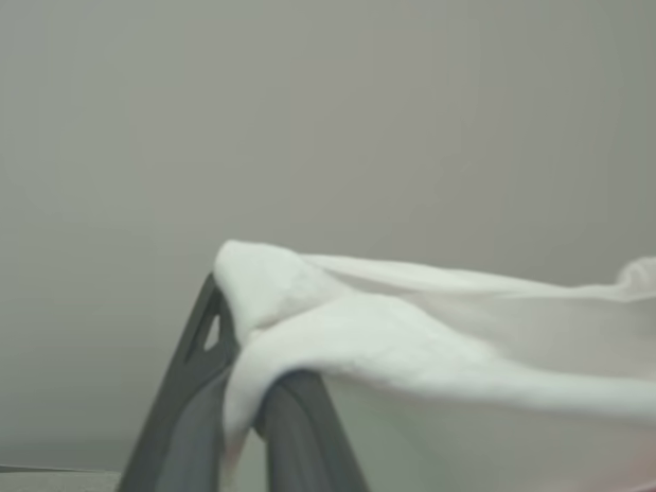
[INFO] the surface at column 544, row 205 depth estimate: 55 cm.
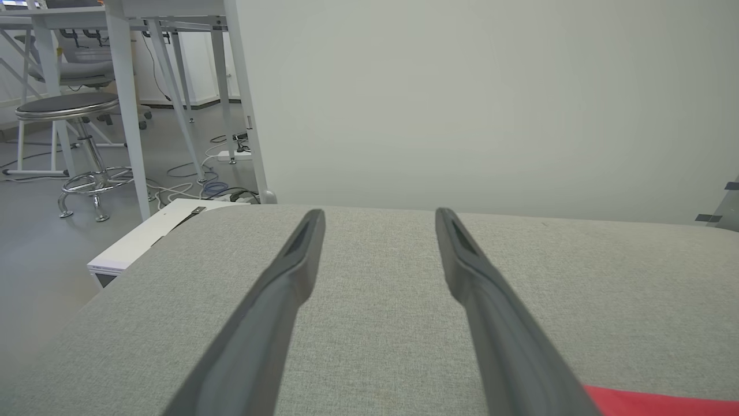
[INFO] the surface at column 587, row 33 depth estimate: 51 cm.
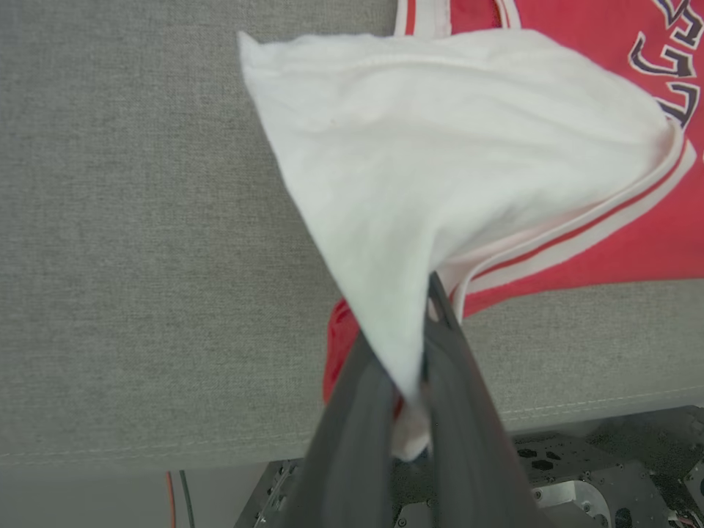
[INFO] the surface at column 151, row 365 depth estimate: 16 cm.
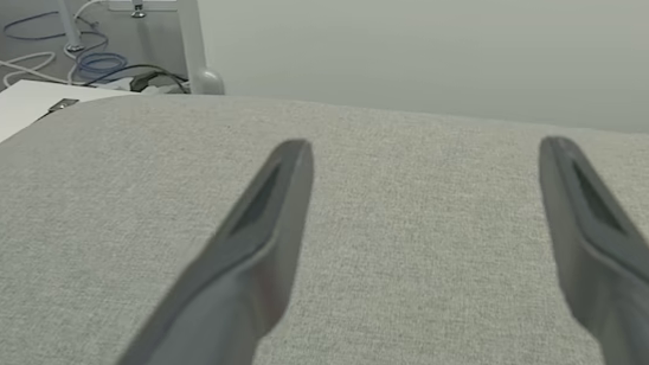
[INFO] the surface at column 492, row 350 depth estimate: 28 cm.
